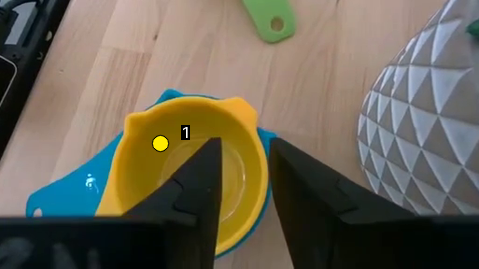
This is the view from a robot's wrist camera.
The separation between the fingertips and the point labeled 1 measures 6.2 cm.
